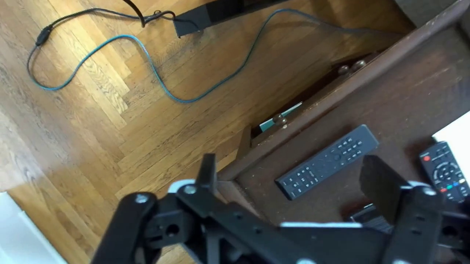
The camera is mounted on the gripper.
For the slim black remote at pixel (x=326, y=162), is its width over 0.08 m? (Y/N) N
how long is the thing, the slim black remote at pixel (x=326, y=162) 0.176 m
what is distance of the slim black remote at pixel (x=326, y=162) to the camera 0.454 m
